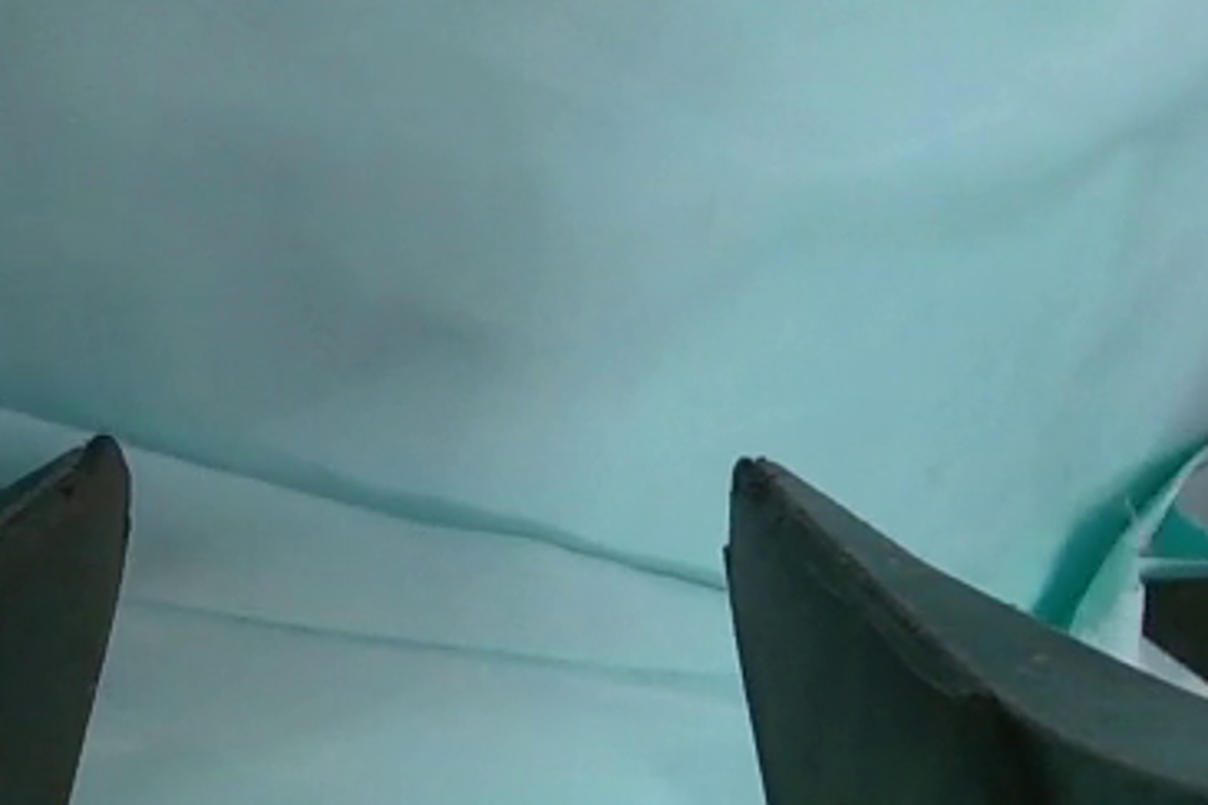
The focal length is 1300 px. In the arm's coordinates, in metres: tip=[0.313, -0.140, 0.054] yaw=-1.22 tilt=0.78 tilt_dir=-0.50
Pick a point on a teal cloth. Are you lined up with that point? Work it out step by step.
Teal cloth: at (467, 37)
Spot straight below the gripper: (253, 359)
Error right in the image ≈ 0.034 m
Error up in the image ≈ 0.041 m
Image right, in the arm's axes = (cos(yaw), sin(yaw)) = (cos(-1.22), sin(-1.22)) = (0.344, -0.939)
Image up, in the arm's axes = (-sin(yaw), cos(yaw)) = (0.939, 0.344)
Move = error right × image right + error up × image up = 0.034 × (0.344, -0.939) + 0.041 × (0.939, 0.344) = (0.050, -0.018) m
New position = tip + move = (0.313, -0.140) + (0.050, -0.018) = (0.363, -0.158) m
Length of the move = √(0.050² + (-0.018)²) = 0.053 m
Lined up (within 0.02 m)? 0.053 ≥ 0.02, so no
